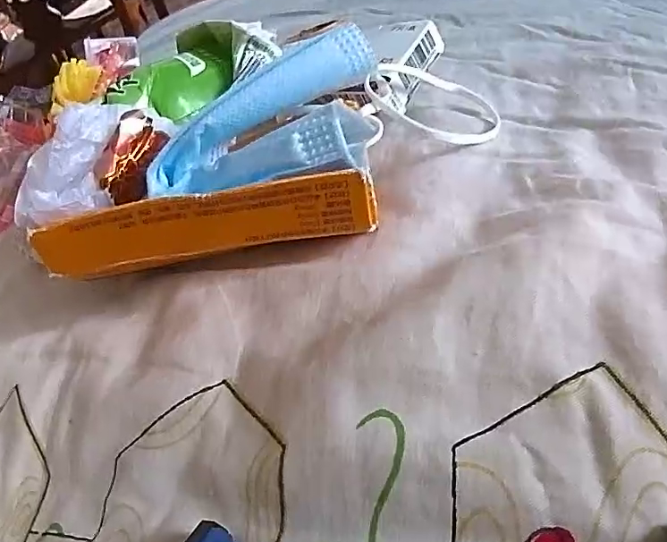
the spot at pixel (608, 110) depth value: 17.5 centimeters
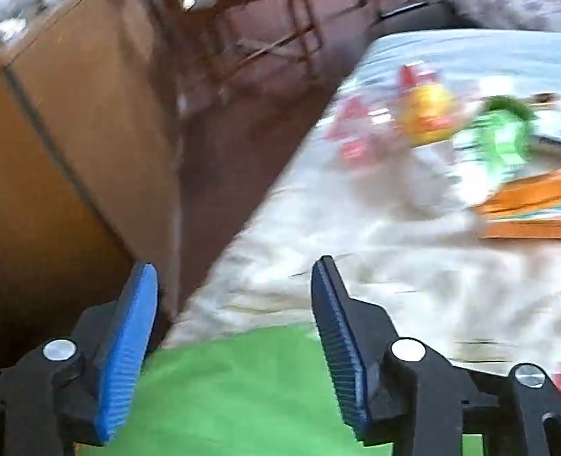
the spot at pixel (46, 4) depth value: 88.4 centimeters
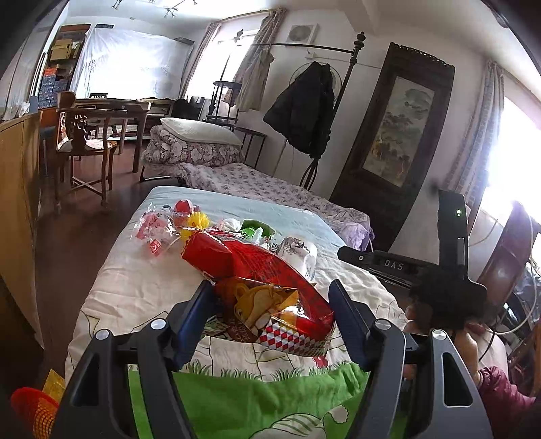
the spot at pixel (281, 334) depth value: 8.9 centimeters
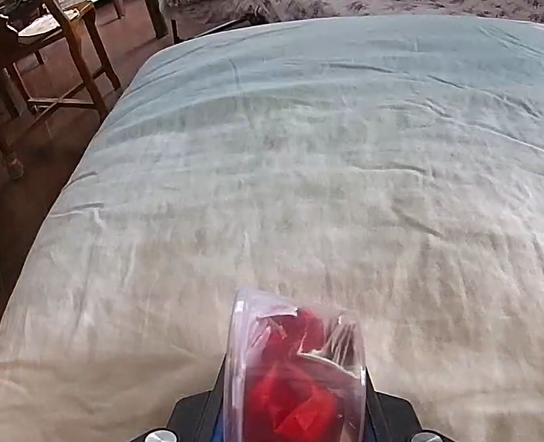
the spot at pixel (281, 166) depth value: 20.5 centimeters
